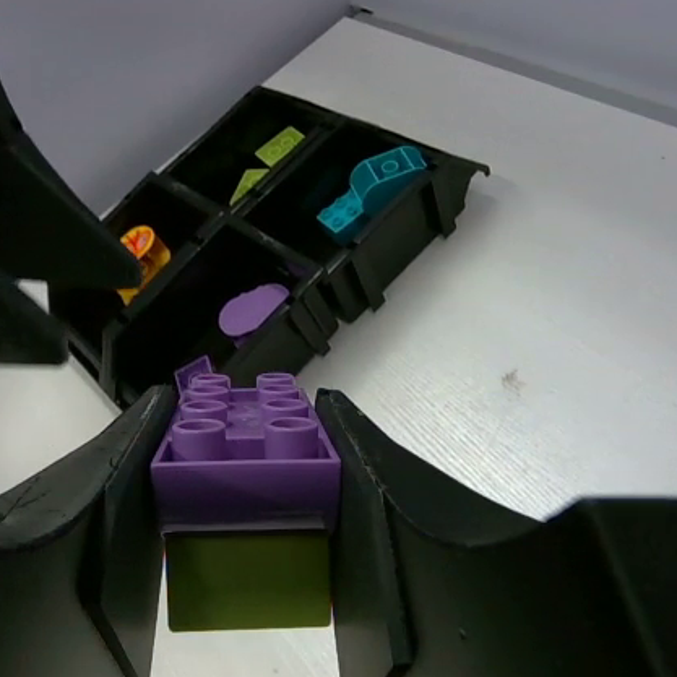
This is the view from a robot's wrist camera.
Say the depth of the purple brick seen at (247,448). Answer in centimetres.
Measured from the camera, the purple brick seen at (247,448) is 11.3cm away.
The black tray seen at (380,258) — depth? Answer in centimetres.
Looking through the camera, the black tray seen at (380,258) is about 49.7cm away.
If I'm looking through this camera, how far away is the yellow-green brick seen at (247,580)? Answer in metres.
The estimated depth of the yellow-green brick seen at (247,580) from the camera is 0.112m.
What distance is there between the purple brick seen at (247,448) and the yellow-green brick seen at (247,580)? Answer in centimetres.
The 3D distance between the purple brick seen at (247,448) and the yellow-green brick seen at (247,580) comes to 2.3cm.
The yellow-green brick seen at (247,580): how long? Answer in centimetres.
Judging from the image, the yellow-green brick seen at (247,580) is about 2.8cm long.
